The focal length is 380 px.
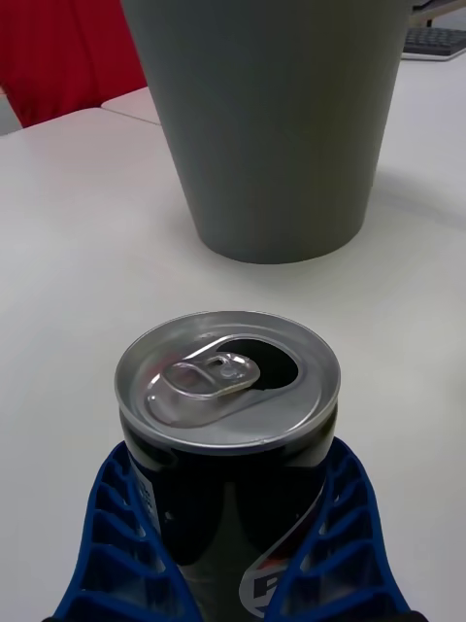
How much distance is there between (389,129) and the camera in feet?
1.540

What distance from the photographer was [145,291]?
11.81 inches

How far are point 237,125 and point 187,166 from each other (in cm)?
5.8

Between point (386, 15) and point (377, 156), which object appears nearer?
point (386, 15)

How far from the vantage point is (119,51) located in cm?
76.7

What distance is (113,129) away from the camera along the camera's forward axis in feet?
2.023

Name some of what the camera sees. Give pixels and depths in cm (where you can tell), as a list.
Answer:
- gray bin [273, 126]: 22.8 cm
- can [228, 428]

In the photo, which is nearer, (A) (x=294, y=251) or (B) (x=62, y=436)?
(B) (x=62, y=436)

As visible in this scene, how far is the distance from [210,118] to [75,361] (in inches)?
6.94

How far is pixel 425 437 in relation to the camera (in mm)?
185

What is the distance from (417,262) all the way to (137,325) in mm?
211

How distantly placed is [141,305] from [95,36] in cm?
72.1

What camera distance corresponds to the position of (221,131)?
237mm

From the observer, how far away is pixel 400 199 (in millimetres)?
349

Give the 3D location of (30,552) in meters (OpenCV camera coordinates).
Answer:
(-0.086, 0.104, 0.164)

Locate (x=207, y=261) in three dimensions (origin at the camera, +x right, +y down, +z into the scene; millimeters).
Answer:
(-18, -43, 319)

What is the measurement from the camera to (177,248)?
1.115 ft

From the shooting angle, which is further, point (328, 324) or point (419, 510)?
point (328, 324)
